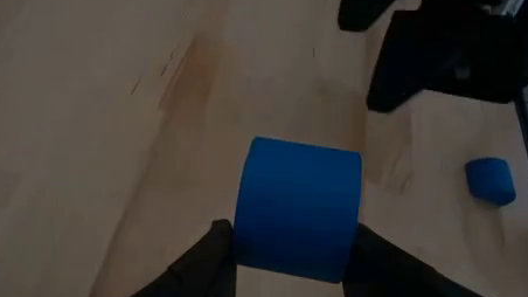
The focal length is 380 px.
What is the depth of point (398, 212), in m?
0.26
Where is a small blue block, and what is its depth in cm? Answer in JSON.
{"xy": [487, 170], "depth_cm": 30.0}
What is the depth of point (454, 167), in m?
0.31
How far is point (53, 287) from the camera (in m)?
0.16
